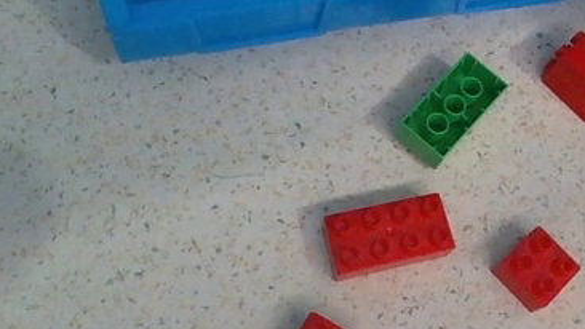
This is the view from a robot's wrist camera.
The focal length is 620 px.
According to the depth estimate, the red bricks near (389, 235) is 13 in from the camera.
